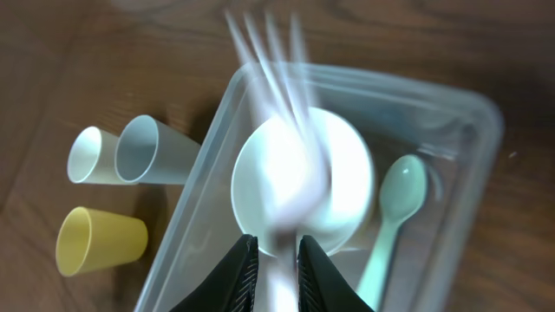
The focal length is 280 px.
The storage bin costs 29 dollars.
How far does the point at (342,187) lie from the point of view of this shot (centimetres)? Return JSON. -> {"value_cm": 21.0}
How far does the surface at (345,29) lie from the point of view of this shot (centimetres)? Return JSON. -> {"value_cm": 30.4}
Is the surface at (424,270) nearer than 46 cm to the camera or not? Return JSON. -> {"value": true}
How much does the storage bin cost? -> 29 dollars
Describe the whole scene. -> A light grey bin sits on a dark brown wooden surface, with a round white dish and a pale green spoon inside and a blurred pale fork in front of the dish. To the left of the bin are a yellow cup, a pale cup and a grey-blue cup, all lying on their sides. Two black gripper tips reach in from the bottom edge.
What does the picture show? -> A grey bin on a dark wooden surface holds a round white dish, a pale green spoon and a blurred fork, with three cups beside it and black gripper tips at the bottom edge.
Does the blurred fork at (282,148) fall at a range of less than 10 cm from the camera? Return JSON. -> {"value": false}
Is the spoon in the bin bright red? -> No, the spoon is pale green.
